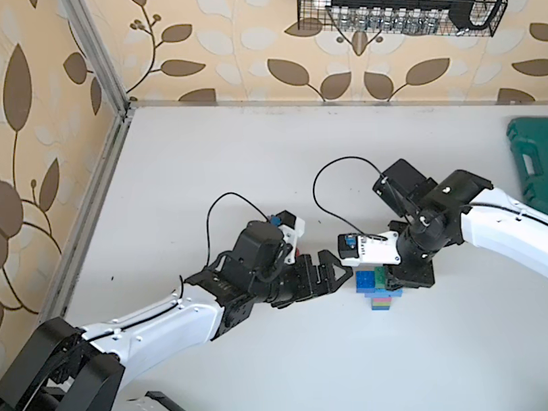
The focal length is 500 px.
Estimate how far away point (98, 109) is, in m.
1.189
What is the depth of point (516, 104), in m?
1.249
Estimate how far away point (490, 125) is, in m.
1.170
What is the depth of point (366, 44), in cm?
113.3
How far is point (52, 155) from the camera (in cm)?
100.0
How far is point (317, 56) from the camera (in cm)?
114.8
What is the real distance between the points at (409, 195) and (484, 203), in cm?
12.0
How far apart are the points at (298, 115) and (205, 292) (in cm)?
65.3
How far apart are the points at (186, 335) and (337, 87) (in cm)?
77.6
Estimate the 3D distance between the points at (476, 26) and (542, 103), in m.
0.437
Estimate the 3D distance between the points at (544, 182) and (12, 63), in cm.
102.8
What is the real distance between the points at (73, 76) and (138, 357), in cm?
76.6
